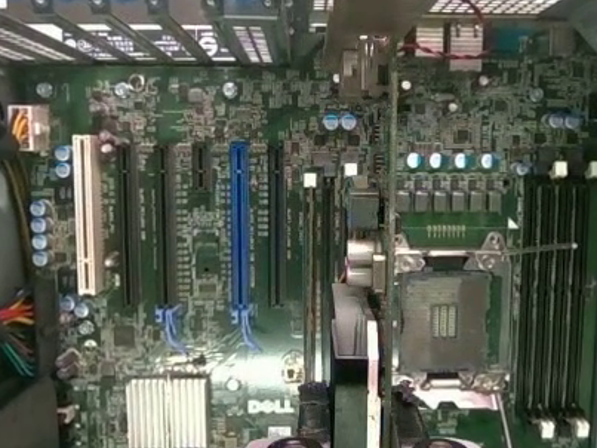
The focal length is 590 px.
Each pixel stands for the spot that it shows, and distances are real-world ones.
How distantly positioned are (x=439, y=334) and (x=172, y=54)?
0.684 feet

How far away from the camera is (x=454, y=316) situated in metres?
0.330

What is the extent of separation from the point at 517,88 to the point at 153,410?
274mm

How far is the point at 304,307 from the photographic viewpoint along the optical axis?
1.083ft

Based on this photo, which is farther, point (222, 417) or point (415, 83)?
point (222, 417)

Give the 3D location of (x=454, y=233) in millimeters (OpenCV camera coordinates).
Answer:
(88, 5, 326)

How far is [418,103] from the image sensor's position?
0.320 meters

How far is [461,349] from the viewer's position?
13.07 inches

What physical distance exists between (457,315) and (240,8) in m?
0.209

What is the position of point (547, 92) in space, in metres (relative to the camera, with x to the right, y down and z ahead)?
(0.140, -0.074, 0.319)

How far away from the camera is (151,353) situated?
1.099 ft

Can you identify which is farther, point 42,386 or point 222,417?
point 222,417

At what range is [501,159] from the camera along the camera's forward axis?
0.322m

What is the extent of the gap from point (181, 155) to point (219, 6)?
12.6 cm

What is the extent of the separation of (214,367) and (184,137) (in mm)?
130

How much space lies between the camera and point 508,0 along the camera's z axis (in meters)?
0.243

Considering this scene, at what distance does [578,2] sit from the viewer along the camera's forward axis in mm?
236

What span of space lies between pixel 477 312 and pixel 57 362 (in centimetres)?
23.6

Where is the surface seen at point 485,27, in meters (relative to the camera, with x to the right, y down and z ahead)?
(0.098, -0.103, 0.298)

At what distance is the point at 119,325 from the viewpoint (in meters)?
0.334
